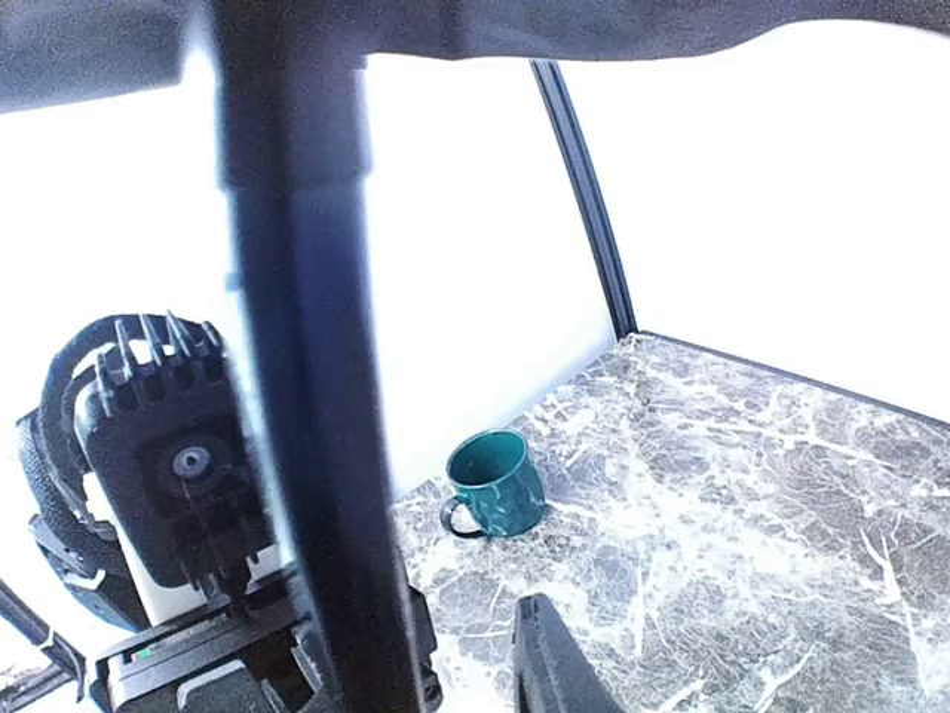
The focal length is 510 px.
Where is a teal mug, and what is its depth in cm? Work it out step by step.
Pixel: (490, 452)
Edge pixels: (489, 431), (494, 535)
Size in pixels = √((494 - 489)² + (535 - 431)²) = 104 px
Actual size ≈ 11.2 cm
Distance = focal length · actual size / size in pixels = 510 · 11.2 / 104 = 54.9 cm
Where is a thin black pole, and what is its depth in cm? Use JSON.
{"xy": [558, 104], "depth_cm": 66.1}
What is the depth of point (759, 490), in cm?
43.1
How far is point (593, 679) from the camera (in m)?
0.06
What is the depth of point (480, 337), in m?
0.69
